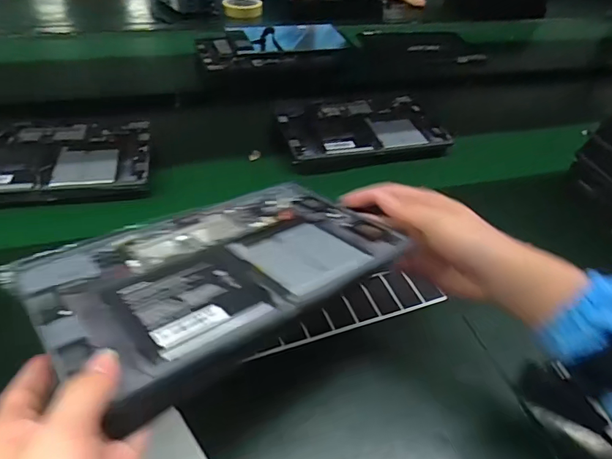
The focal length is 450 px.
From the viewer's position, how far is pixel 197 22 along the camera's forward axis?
1.060 m

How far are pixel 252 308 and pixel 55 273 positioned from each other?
15.1cm

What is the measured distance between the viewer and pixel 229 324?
27.6 centimetres

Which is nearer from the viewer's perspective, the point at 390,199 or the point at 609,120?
the point at 390,199

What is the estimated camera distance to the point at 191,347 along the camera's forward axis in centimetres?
25.9

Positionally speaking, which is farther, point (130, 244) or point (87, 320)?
point (130, 244)

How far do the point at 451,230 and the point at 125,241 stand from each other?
26.0 cm

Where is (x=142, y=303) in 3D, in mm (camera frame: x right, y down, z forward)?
(-107, 49, 294)

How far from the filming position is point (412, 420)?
406 millimetres

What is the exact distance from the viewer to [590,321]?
319mm

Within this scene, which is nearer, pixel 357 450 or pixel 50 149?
pixel 357 450

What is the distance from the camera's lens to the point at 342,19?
1.150 m

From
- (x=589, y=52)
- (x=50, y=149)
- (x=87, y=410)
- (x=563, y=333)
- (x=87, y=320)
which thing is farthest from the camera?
(x=589, y=52)

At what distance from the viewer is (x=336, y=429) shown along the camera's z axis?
388 millimetres

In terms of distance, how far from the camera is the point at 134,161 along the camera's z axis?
588 millimetres

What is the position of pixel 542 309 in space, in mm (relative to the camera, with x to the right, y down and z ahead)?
(178, 61, 340)

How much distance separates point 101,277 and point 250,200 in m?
0.159

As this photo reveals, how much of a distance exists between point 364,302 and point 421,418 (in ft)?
0.410

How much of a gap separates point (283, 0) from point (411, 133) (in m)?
0.677

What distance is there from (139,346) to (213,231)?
138mm

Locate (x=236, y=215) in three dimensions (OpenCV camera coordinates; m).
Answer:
(-0.063, -0.013, 0.406)

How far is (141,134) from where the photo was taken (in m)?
0.629

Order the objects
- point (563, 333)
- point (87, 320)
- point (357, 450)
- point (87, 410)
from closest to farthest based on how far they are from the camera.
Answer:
point (87, 410)
point (87, 320)
point (563, 333)
point (357, 450)
